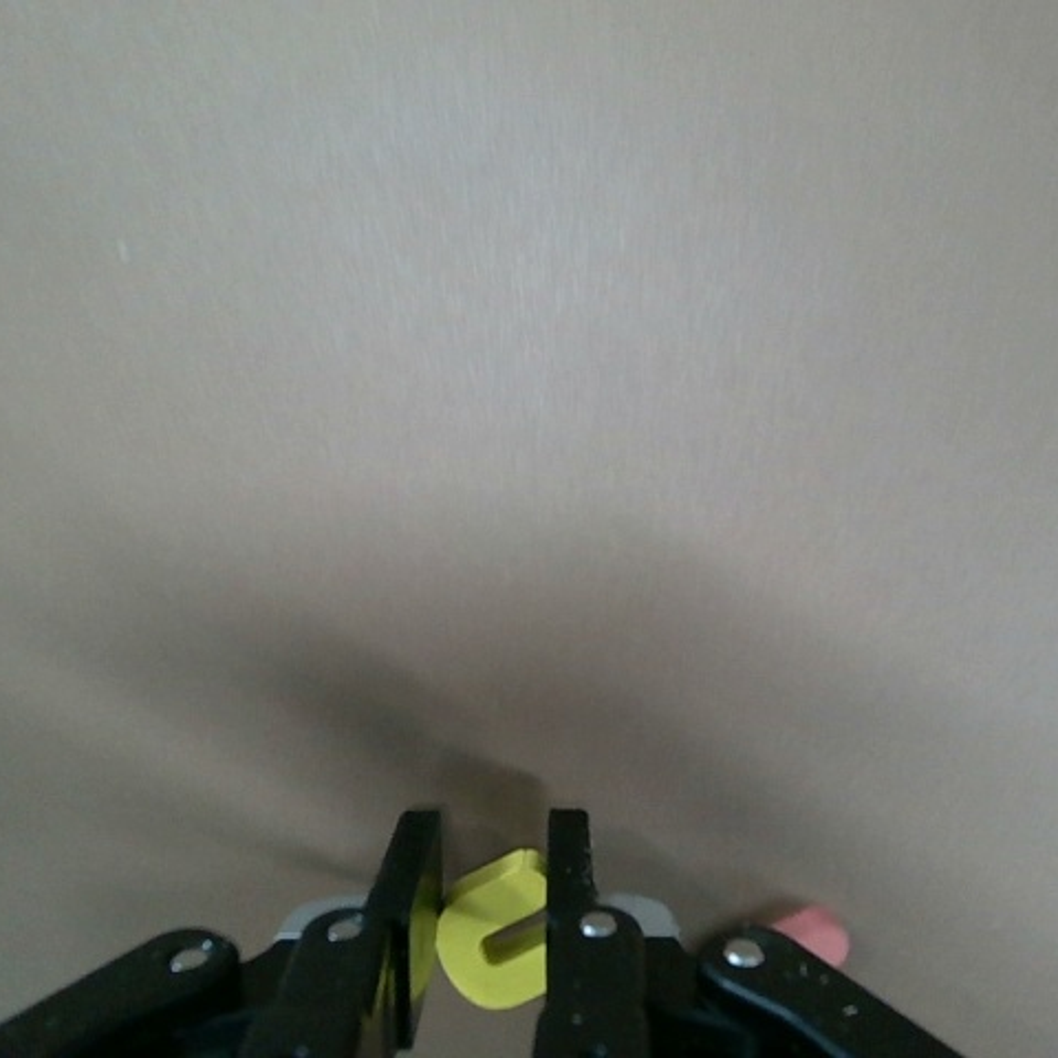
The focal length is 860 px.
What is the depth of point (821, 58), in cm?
15.3
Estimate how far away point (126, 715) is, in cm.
16.2
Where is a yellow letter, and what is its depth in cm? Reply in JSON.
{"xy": [490, 935], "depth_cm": 15.3}
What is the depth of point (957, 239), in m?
0.156
